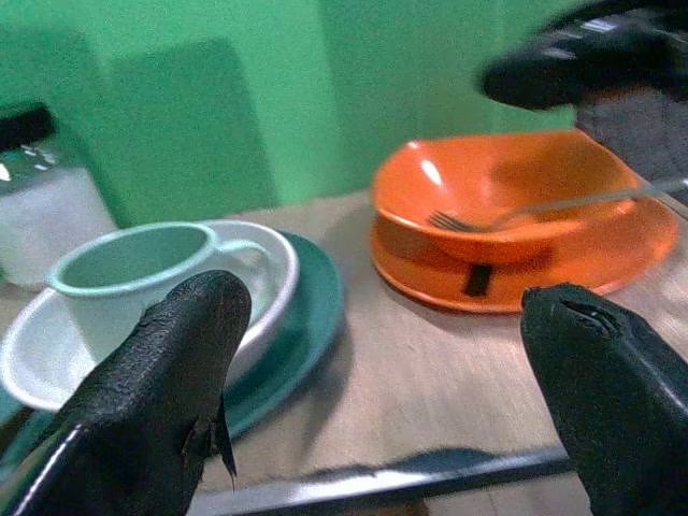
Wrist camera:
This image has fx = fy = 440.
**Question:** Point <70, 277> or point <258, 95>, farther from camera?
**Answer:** Point <258, 95>

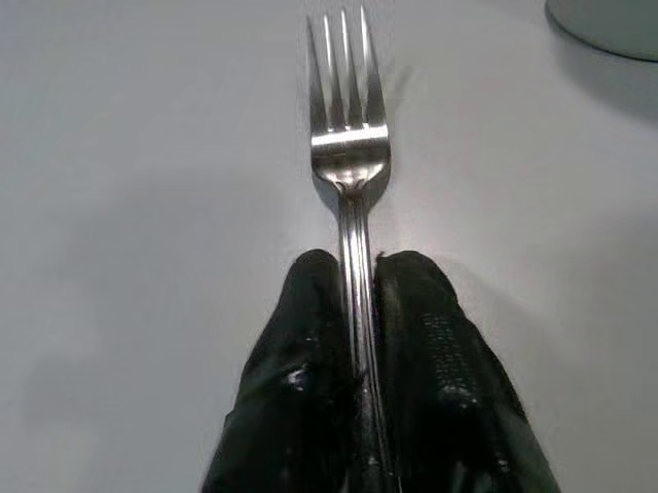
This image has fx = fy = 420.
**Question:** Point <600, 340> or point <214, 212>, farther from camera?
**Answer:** Point <214, 212>

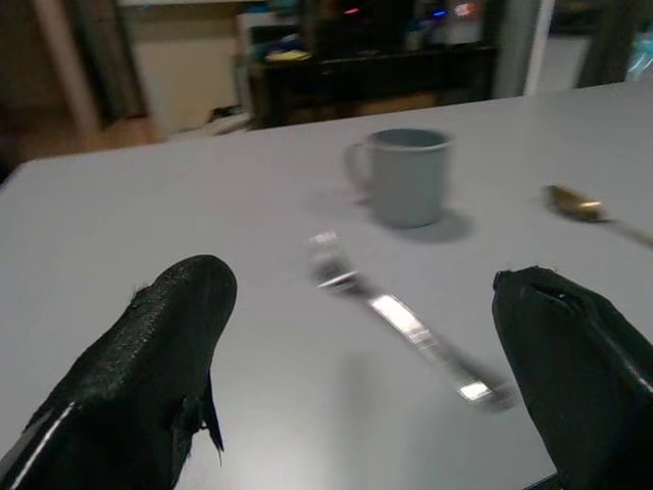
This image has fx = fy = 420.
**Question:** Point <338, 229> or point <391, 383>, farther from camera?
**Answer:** Point <338, 229>

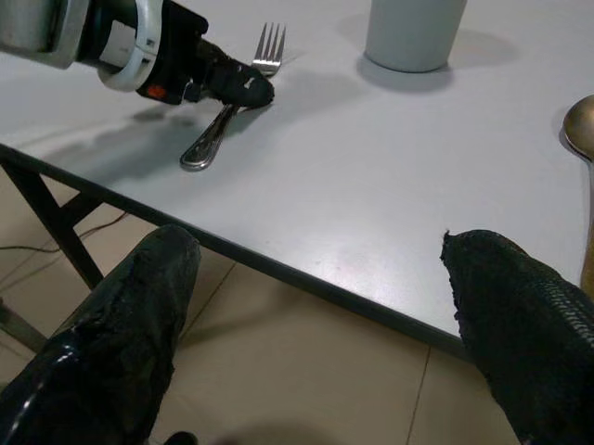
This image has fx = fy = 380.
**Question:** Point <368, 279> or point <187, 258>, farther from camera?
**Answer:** Point <368, 279>

